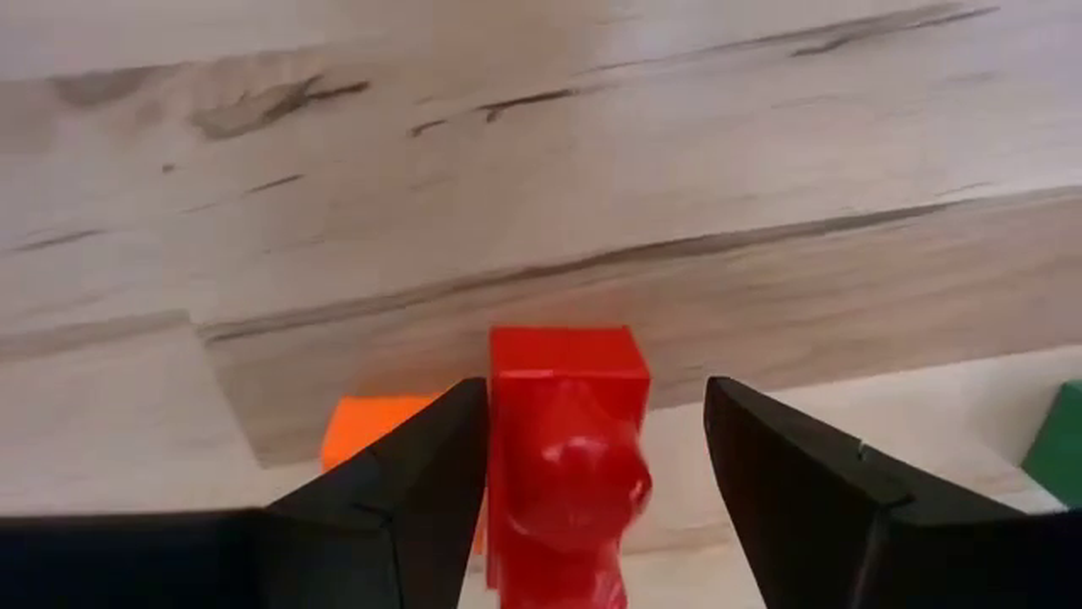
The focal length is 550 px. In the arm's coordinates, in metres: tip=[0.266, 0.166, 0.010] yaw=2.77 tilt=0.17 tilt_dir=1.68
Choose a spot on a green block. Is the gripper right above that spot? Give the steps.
Green block: pixel (1054, 459)
Spot straight below the gripper: (604, 398)
Gap right in the image ≈ 0.131 m
Gap up in the image ≈ -0.040 m
Image right, in the arm's axes = (cos(yaw), sin(yaw)) = (cos(2.77), sin(2.77)) = (-0.932, 0.363)
Image up, in the arm's axes = (-sin(yaw), cos(yaw)) = (-0.363, -0.932)
Move = gap right · image right + gap up · image up = 0.131 · (-0.932, 0.363) + (-0.040) · (-0.363, -0.932) = (-0.108, 0.085) m
Target = tip + move = (0.266, 0.166) + (-0.108, 0.085) = (0.158, 0.251) m
Length of the move = √((-0.108)² + 0.085²) = 0.137 m
Lined up (within 0.02 m)? 0.137 ≥ 0.02, so no
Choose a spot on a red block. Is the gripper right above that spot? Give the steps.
Red block: pixel (568, 474)
Spot straight below the gripper: (604, 398)
Gap right in the image ≈ -0.008 m
Gap up in the image ≈ -0.003 m
Image right, in the arm's axes = (cos(yaw), sin(yaw)) = (cos(2.77), sin(2.77)) = (-0.932, 0.363)
Image up, in the arm's axes = (-sin(yaw), cos(yaw)) = (-0.363, -0.932)
Move = gap right · image right + gap up · image up = -0.008 · (-0.932, 0.363) + (-0.003) · (-0.363, -0.932) = (0.009, 0.000) m
Target = tip + move = (0.266, 0.166) + (0.009, 0.000) = (0.275, 0.166) m
Length of the move = √(0.009² + 0.000²) = 0.009 m
Lined up (within 0.02 m)? 0.009 < 0.02, so yes
